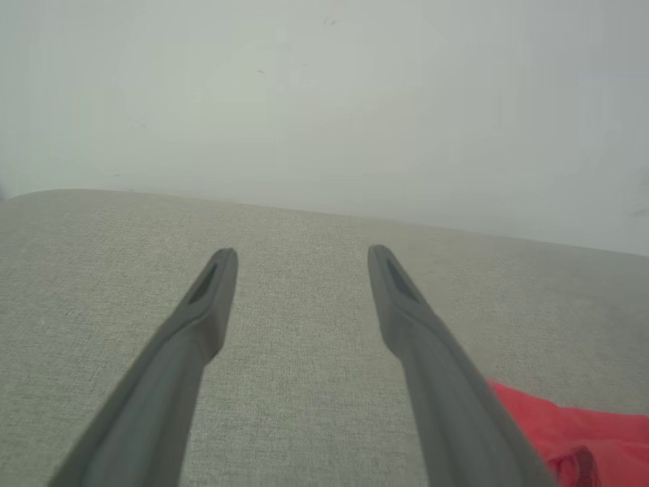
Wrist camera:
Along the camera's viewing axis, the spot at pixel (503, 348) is 0.29m out.
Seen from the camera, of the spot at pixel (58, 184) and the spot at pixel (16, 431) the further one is the spot at pixel (58, 184).
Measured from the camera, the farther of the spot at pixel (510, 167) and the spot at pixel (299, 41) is the spot at pixel (510, 167).
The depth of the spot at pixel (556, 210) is 0.73m.
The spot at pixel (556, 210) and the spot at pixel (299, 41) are 0.64m apart.
